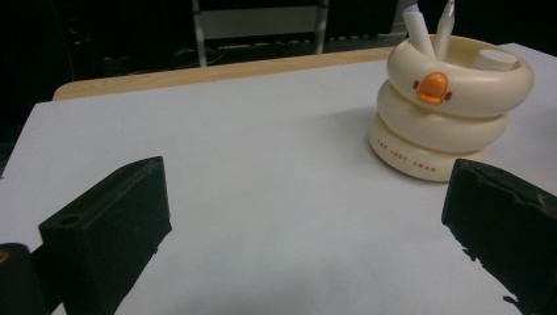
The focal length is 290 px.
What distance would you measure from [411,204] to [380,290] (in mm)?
83

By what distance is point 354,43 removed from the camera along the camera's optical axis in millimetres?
2343

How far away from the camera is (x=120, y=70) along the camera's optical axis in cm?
173.9

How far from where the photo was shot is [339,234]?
0.666ft

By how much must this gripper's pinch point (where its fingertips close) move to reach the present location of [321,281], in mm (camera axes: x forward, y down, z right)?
(63, 69, 17)

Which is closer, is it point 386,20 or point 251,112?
point 251,112

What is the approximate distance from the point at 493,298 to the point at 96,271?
0.697ft

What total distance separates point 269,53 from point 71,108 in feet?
6.259

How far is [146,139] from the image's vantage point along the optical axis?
0.276 meters

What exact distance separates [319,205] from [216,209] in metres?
0.080

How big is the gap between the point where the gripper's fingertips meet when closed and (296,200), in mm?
116

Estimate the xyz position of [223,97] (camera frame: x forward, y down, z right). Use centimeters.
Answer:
(34.5, -7.3, -6.6)

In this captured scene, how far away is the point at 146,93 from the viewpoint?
0.344m

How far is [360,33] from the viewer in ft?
8.046

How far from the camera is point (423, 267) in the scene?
0.612 feet

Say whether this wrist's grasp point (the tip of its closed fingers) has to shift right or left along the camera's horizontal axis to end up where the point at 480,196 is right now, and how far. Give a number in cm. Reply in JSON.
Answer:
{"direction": "right", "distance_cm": 4.4}

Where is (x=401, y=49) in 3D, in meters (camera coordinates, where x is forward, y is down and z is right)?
(0.223, -0.086, 0.096)

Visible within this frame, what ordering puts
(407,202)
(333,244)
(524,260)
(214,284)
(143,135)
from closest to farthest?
(524,260), (214,284), (333,244), (407,202), (143,135)

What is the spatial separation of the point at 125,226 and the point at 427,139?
0.216 metres

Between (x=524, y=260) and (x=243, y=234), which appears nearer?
(x=524, y=260)

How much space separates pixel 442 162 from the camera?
0.226 metres

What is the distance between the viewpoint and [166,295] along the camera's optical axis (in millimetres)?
165

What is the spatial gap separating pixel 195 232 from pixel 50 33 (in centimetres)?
130.5

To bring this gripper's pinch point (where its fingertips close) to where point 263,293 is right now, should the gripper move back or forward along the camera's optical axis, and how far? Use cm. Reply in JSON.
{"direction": "forward", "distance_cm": 5.5}

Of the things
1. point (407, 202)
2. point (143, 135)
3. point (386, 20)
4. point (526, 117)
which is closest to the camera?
point (407, 202)

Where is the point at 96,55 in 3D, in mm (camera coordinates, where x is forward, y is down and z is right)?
(1612, -584, -1037)
